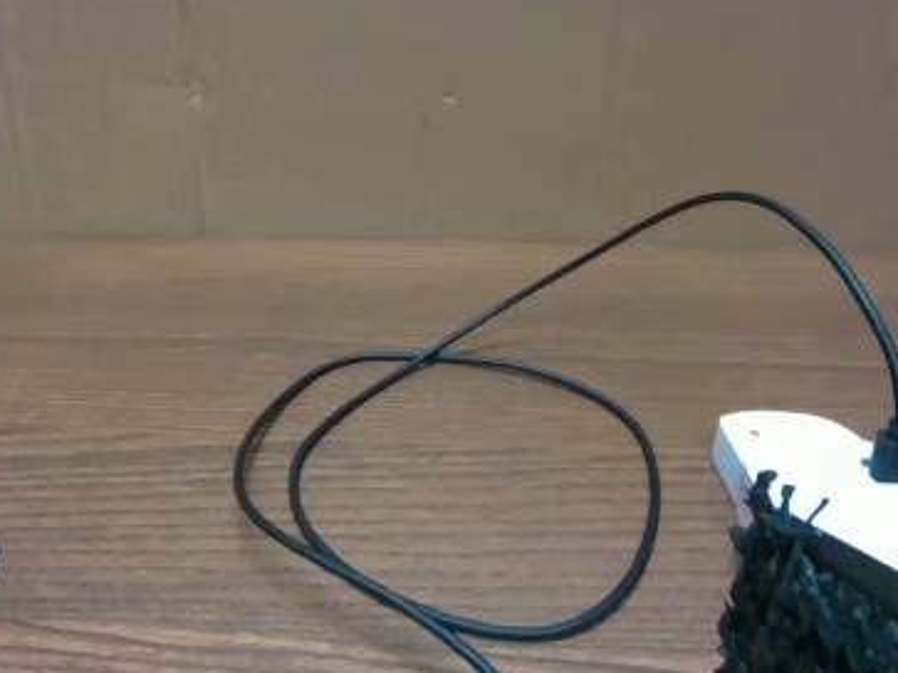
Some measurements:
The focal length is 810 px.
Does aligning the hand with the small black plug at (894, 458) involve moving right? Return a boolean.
true

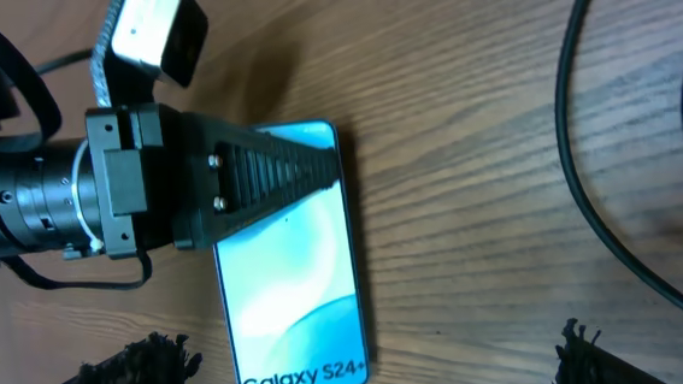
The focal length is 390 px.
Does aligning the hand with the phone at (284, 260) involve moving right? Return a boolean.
false

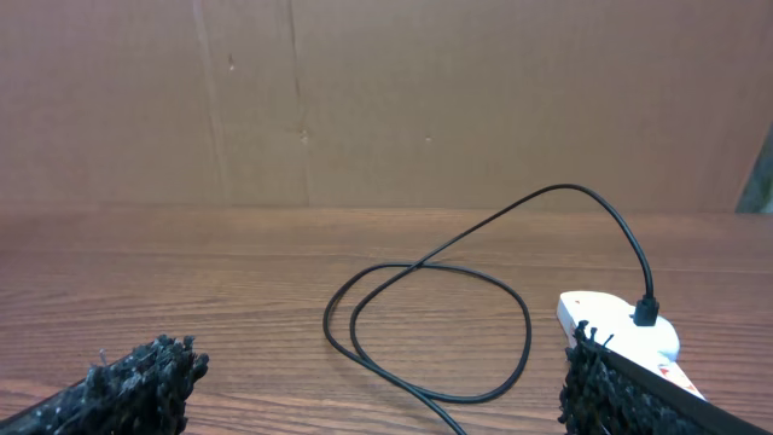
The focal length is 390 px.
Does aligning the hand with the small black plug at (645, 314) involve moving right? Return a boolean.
true

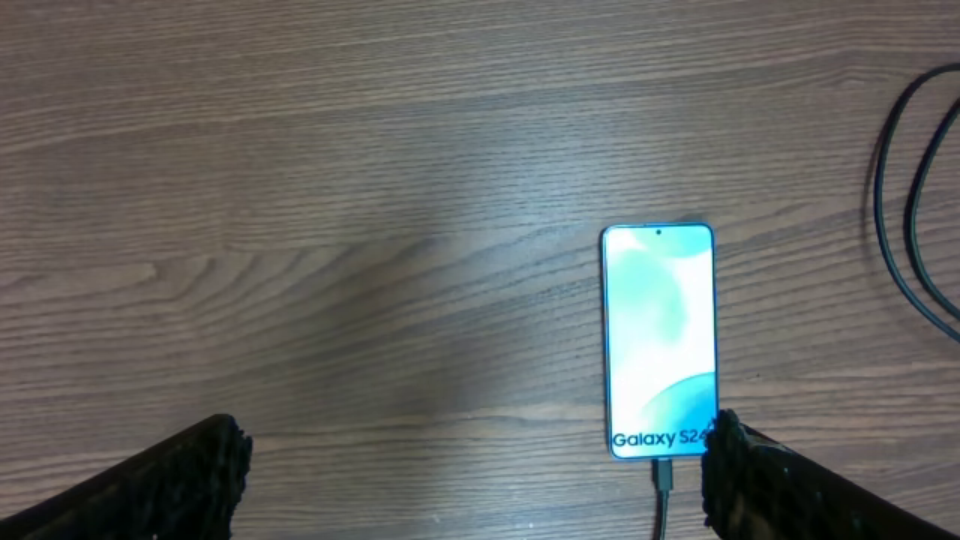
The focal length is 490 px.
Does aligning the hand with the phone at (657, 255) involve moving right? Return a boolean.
true

